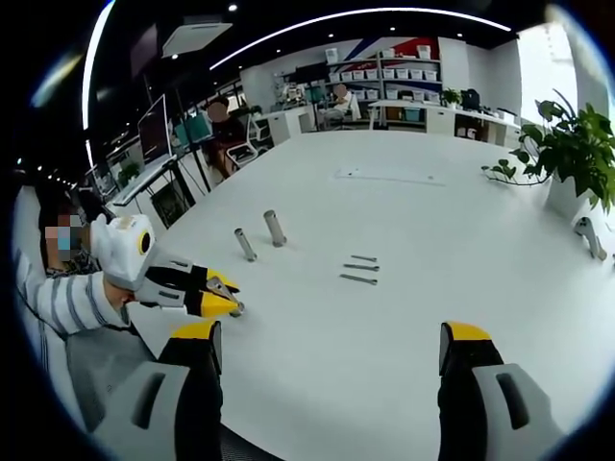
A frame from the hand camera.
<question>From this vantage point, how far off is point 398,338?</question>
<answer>19.7 cm</answer>
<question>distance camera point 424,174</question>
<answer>48.1 cm</answer>
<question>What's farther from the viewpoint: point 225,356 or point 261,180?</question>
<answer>point 261,180</answer>
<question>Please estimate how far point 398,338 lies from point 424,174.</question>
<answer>44.2 cm</answer>
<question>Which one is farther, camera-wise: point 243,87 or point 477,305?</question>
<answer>point 243,87</answer>
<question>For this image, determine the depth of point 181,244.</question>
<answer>41.5 cm</answer>
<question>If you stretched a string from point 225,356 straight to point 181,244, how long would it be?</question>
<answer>33.2 cm</answer>
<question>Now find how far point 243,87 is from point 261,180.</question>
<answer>607.0 cm</answer>
